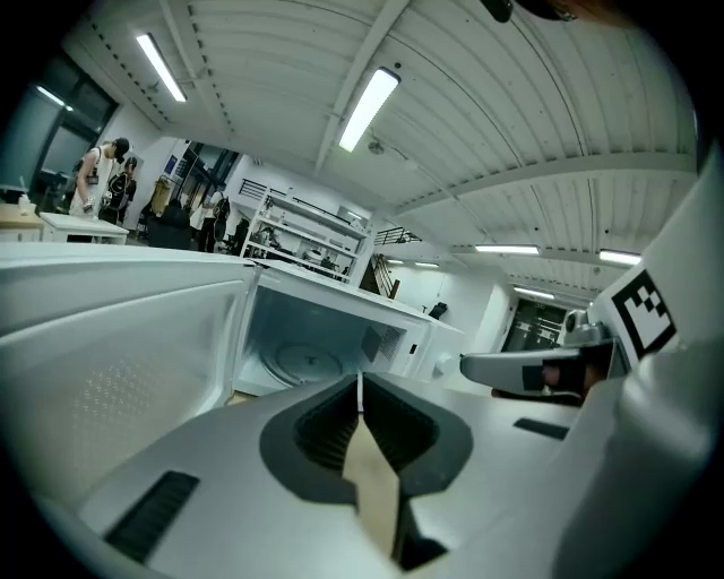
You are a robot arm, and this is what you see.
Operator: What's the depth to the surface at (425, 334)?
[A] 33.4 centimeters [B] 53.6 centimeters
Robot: [A]
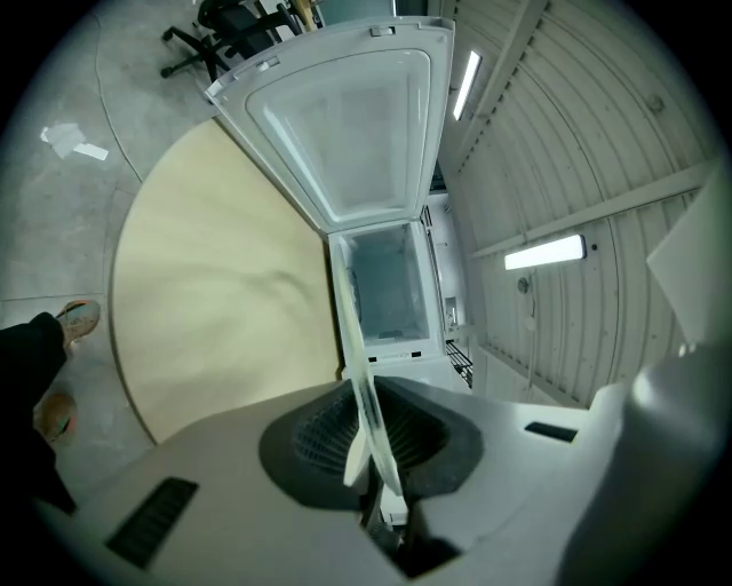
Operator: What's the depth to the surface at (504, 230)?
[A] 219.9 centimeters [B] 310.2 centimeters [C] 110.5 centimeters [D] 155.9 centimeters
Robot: [A]
